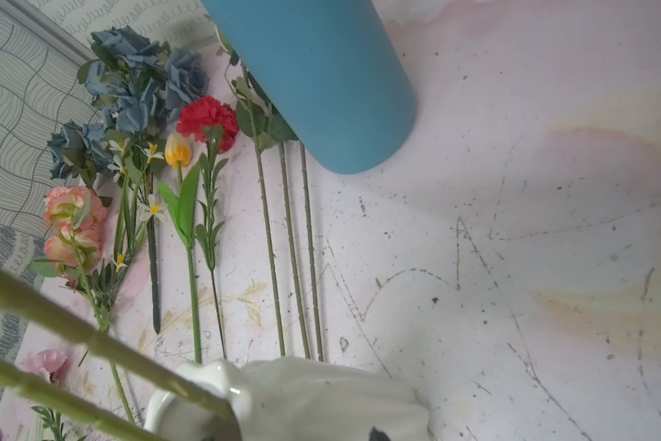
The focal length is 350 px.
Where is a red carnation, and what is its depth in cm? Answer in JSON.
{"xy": [209, 116], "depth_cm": 39.2}
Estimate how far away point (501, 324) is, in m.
0.222
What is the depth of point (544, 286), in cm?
21.5
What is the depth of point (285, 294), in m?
0.320
